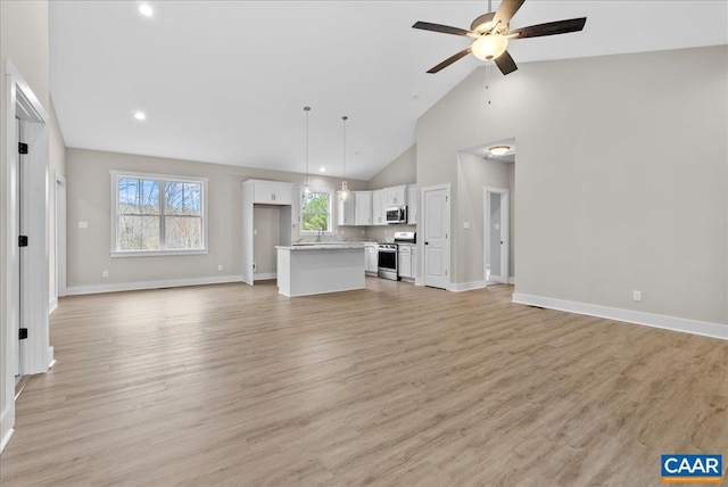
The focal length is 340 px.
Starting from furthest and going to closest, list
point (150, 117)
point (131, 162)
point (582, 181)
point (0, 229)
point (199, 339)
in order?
point (131, 162) → point (150, 117) → point (582, 181) → point (199, 339) → point (0, 229)

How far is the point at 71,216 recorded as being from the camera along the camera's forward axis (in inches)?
252

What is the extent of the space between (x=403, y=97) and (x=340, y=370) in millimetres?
5375

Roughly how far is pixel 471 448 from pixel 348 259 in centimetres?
522

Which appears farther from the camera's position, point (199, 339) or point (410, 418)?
point (199, 339)

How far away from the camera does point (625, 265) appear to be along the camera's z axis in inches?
181

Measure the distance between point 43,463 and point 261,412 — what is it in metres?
1.06

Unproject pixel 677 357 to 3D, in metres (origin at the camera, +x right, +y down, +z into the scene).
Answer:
(2.93, 1.07, 3.22)

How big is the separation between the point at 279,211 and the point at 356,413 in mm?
7204

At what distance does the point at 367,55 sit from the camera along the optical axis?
17.2 feet

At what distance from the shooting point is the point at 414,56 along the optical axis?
17.9 feet

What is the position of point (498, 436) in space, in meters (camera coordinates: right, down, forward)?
(0.76, 1.09, 1.95)

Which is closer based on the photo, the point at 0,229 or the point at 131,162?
the point at 0,229

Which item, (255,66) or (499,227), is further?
(499,227)

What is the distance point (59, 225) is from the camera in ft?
19.7

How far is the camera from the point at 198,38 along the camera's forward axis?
14.6ft

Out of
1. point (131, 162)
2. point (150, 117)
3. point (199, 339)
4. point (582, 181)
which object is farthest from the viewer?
point (131, 162)

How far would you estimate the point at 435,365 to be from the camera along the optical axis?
298cm

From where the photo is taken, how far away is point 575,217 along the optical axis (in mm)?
5062

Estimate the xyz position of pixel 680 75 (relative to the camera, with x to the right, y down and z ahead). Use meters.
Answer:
(3.81, -2.02, 4.14)

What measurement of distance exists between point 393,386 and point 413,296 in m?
3.71

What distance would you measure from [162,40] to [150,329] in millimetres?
3622

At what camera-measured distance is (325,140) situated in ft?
24.9
